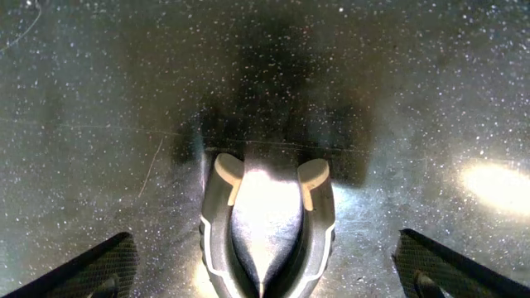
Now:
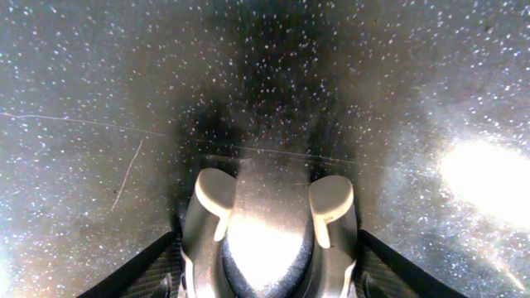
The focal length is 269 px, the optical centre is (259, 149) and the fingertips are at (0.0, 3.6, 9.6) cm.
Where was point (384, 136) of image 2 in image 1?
[338, 125]
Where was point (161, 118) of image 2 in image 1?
[176, 122]
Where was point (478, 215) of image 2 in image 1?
[421, 185]
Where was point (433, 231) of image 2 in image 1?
[389, 200]
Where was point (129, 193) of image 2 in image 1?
[152, 181]
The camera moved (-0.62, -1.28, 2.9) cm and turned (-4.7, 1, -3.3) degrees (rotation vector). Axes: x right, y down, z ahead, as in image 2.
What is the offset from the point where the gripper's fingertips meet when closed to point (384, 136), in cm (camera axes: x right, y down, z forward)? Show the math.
In image 1: (338, 125)
Lens distortion: small
With the camera's turn undone = (338, 125) rotated by (4.7, -1, 3.3) degrees = (336, 107)
Shift in x = 336 - 384 = -48 px
Pixels from centre = 336 - 259 = 77 px
Depth = (focal length * move right - pixels from centre * move ahead) / shift = (269 * (-0.62) - 77 * 2.9) / (-48) = (-166.78 - 223.3) / (-48) = -390.08 / (-48) = 8.1 cm
Right of the camera = (x - centre x) * depth / focal length = (384 - 259) * 8.1 / 269 = 3.8 cm
Down from the camera = (y - centre y) * depth / focal length = (136 - 149) * 8.1 / 269 = -0.4 cm
From the fingertips = (right, down, depth) - fingertips = (3.8, -0.4, 8.1) - (0.0, 3.6, 9.6) = (3.8, -4.0, -1.5) cm
If I closed now, would that point be between the fingertips? no
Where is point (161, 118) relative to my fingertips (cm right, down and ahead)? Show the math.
In image 1: (176, 122)
Lens distortion: small
With the camera's turn undone = (176, 122) rotated by (4.7, -1, 3.3) degrees = (172, 94)
Shift in y = 94 - 118 = -24 px
Pixels from centre = 94 - 149 = -55 px
Depth = (focal length * move down - pixels from centre * move ahead) / shift = (269 * (-1.28) - (-55) * 2.9) / (-24) = (-344.32 - (-159.5)) / (-24) = -184.82 / (-24) = 7.7 cm
Right of the camera = (x - centre x) * depth / focal length = (161 - 259) * 7.7 / 269 = -2.8 cm
Down from the camera = (y - centre y) * depth / focal length = (118 - 149) * 7.7 / 269 = -0.9 cm
From the fingertips = (right, down, depth) - fingertips = (-2.8, -0.9, 7.7) - (0.0, 3.6, 9.6) = (-2.8, -4.5, -1.9) cm
If I closed now, would that point be between the fingertips? no
